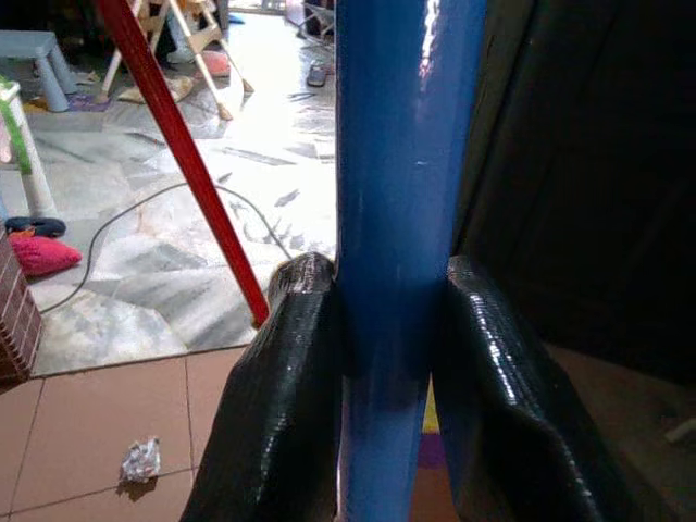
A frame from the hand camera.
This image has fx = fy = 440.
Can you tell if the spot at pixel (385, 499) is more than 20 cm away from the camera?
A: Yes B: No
B

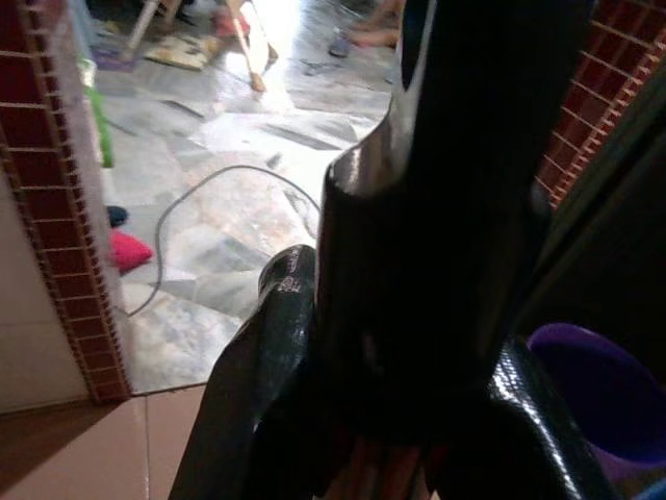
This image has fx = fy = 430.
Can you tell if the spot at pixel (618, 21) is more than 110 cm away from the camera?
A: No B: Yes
A

